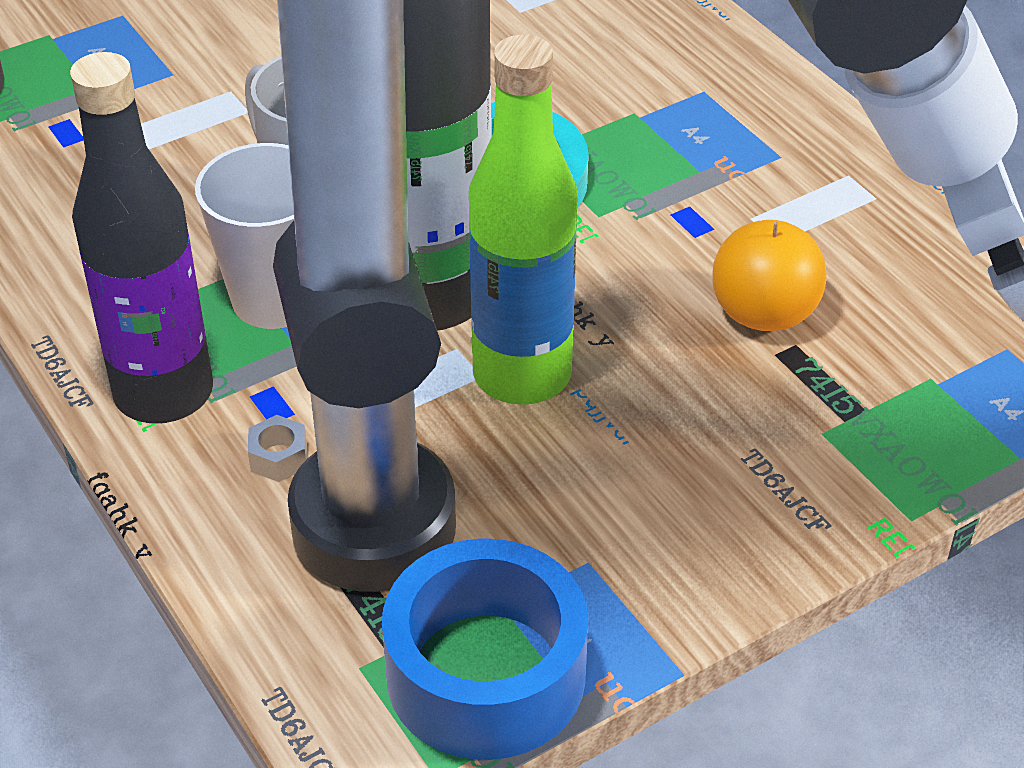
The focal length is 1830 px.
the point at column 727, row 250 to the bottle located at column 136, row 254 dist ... 35cm
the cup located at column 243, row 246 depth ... 107cm
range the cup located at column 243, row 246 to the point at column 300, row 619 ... 23cm
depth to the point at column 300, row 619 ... 98cm
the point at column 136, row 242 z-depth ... 98cm
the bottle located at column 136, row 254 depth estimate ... 98cm
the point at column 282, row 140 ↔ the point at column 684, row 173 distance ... 28cm
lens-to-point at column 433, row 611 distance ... 96cm
